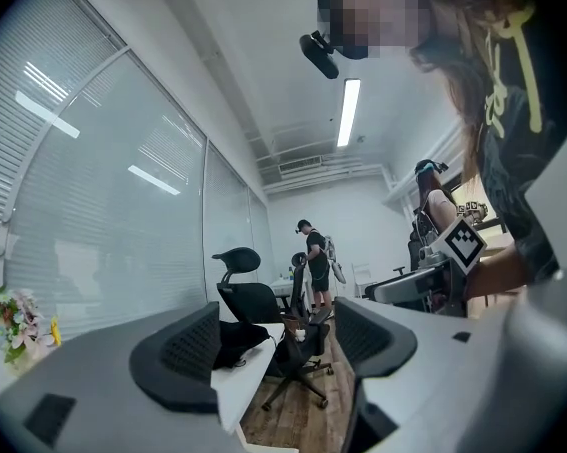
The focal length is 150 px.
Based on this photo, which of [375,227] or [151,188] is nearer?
[151,188]

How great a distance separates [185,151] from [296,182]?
2.603m

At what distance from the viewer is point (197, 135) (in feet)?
3.907

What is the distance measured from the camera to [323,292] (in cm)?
233.7

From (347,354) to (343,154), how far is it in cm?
386.7

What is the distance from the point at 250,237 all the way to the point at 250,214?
39.7 cm

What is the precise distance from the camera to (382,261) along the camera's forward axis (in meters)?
2.968

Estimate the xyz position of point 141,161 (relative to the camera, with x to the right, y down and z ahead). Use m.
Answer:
(-0.793, -0.365, 0.602)

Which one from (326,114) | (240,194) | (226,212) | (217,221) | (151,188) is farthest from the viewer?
(326,114)

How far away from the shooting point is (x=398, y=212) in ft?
10.246

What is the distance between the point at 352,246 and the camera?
10.366 feet

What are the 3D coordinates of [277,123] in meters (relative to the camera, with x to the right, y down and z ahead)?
(-0.096, -1.933, 2.482)

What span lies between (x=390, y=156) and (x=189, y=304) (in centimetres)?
452.7

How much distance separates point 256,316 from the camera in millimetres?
812

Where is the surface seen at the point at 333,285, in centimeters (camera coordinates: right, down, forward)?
(107.0, 125.8, 302.9)

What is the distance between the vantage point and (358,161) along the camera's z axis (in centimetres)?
312.2

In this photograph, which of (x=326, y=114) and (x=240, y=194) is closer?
(x=240, y=194)

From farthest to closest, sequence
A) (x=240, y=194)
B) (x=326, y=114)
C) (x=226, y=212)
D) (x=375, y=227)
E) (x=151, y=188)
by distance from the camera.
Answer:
(x=375, y=227)
(x=326, y=114)
(x=240, y=194)
(x=226, y=212)
(x=151, y=188)

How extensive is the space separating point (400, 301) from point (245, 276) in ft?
5.674

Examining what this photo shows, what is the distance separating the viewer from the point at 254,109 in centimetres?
205.0

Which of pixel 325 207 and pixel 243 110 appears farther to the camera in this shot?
pixel 325 207

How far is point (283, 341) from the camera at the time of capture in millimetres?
739

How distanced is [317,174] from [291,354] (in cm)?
319.1
